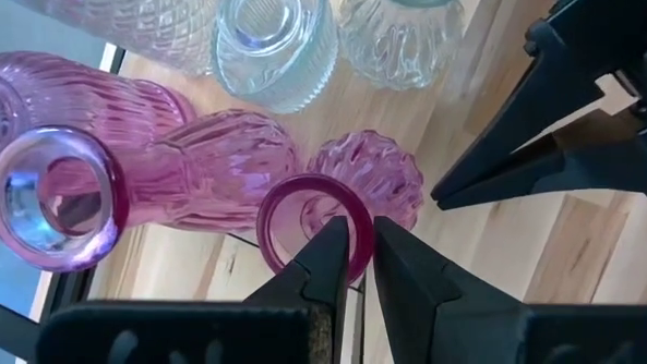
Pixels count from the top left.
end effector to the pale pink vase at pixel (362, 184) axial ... 38 mm
